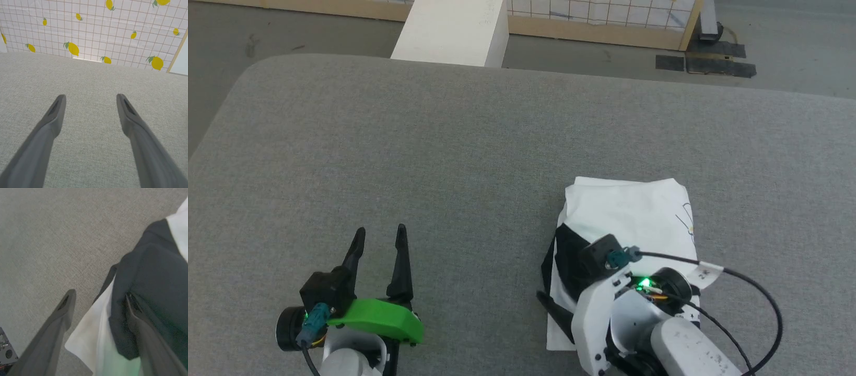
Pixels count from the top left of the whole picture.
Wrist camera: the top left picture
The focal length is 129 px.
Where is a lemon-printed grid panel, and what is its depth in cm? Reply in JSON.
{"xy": [89, 31], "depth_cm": 81.6}
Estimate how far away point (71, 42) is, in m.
0.881
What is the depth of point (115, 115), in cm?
23.1
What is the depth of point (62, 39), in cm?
88.1
